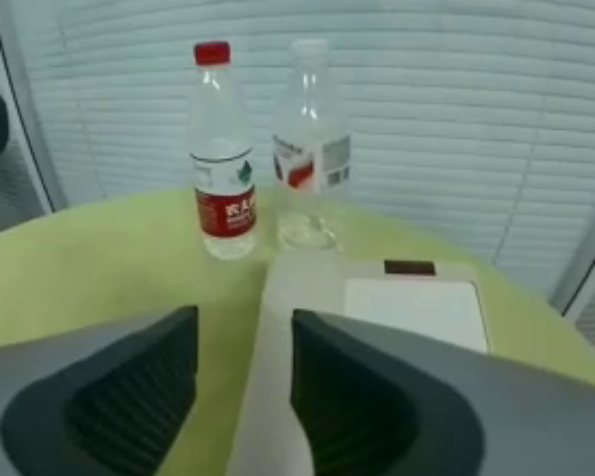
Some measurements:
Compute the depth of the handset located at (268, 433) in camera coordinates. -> 208 millimeters
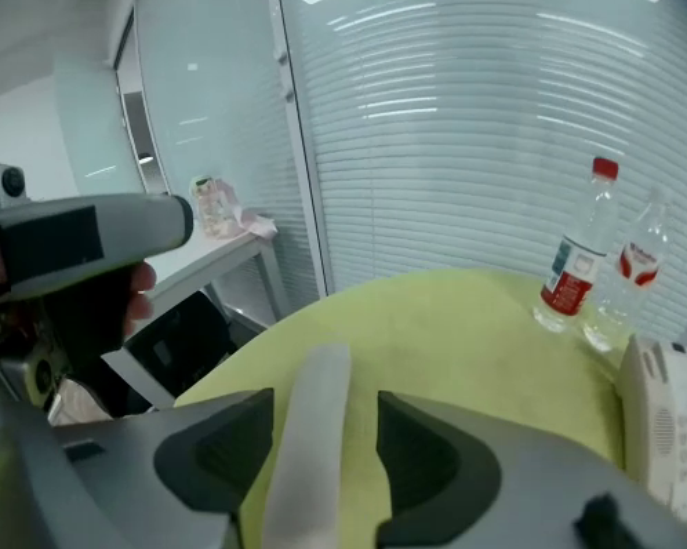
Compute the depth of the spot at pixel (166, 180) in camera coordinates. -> 978 millimeters
